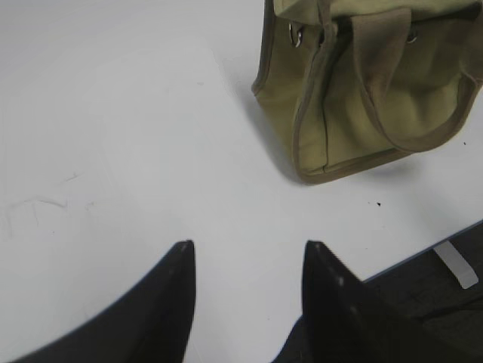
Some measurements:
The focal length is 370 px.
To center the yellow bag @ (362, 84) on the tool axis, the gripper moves 9.8 centimetres right and 3.0 centimetres up.
